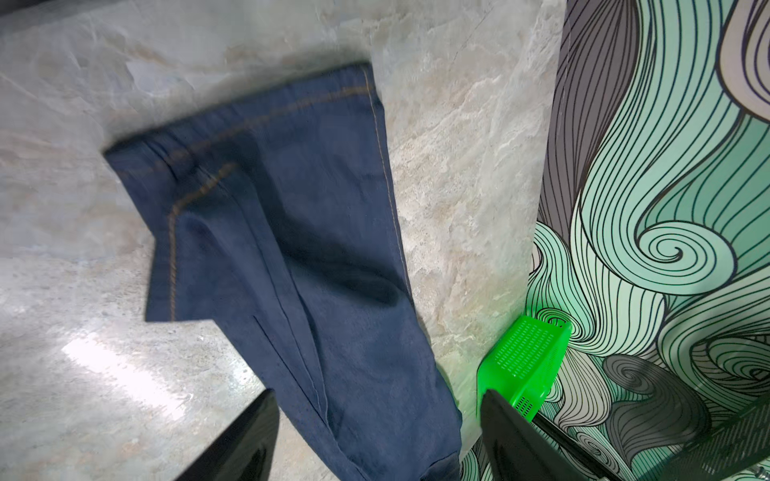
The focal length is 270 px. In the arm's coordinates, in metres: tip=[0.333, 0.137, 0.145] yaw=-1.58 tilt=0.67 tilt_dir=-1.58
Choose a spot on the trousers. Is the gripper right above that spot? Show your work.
Trousers: pixel (260, 184)
Spot straight below the gripper: (262, 260)
Error right in the picture: about 0.011 m
Error up in the picture: about 0.044 m
Picture right, in the arm's axes = (cos(yaw), sin(yaw)) = (cos(-1.58), sin(-1.58)) = (-0.009, -1.000)
Picture up, in the arm's axes = (-sin(yaw), cos(yaw)) = (1.000, -0.009)
Move = error right * picture right + error up * picture up = 0.011 * (-0.009, -1.000) + 0.044 * (1.000, -0.009) = (0.044, -0.011) m
Target = tip + move = (0.333, 0.137) + (0.044, -0.011) = (0.377, 0.126) m
Length of the move = sqrt(0.044^2 + (-0.011)^2) = 0.045 m
Lined up (within 0.02 m)? 0.045 >= 0.02, so no
